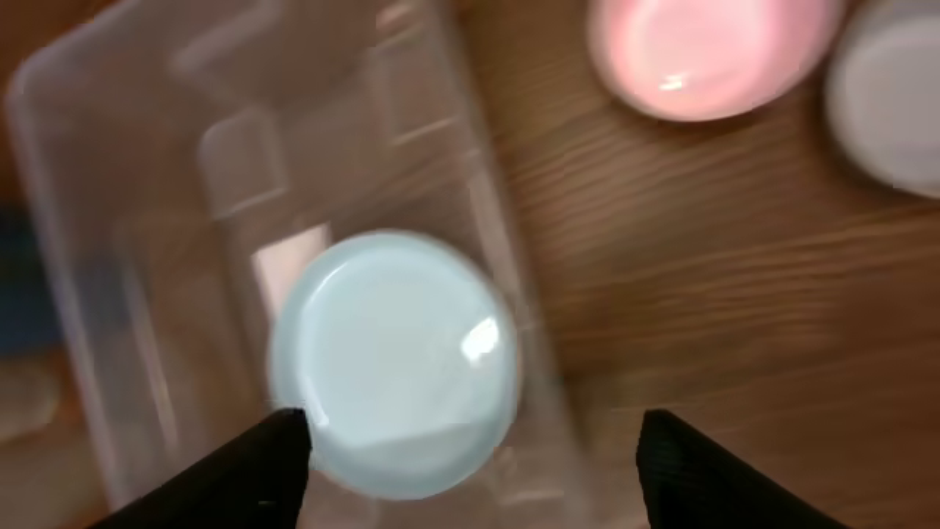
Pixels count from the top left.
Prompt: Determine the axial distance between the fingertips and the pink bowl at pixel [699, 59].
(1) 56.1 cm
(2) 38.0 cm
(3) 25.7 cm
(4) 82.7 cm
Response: 3

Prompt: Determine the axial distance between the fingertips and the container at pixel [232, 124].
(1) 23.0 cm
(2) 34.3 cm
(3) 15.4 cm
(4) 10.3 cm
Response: 2

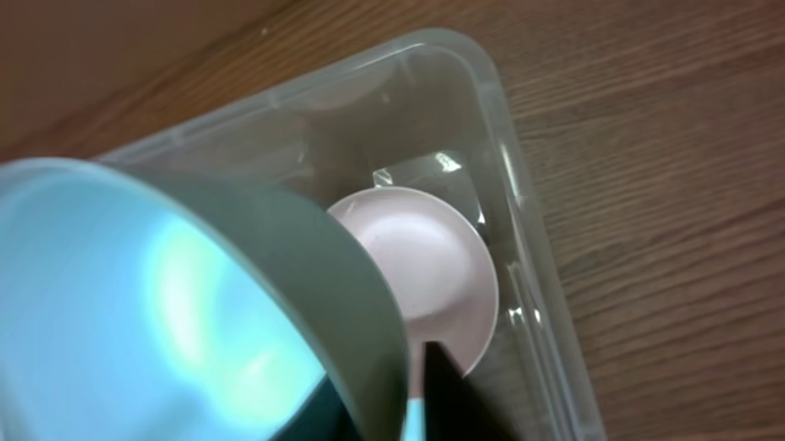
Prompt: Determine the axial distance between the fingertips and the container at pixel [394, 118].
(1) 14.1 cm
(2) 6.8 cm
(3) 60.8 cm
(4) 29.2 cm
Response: 1

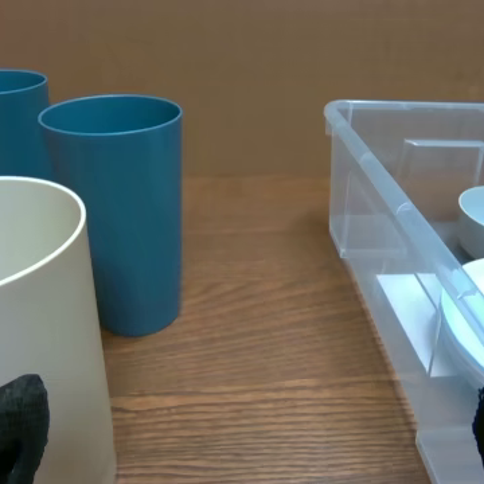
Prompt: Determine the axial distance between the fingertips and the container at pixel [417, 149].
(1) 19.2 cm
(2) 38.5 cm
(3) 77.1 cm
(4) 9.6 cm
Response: 2

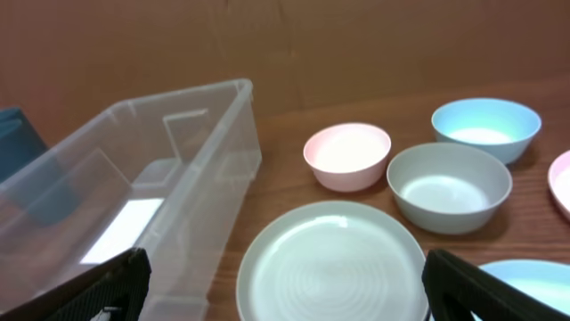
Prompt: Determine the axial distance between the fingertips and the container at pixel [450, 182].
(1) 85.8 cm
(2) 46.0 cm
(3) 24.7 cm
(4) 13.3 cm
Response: 3

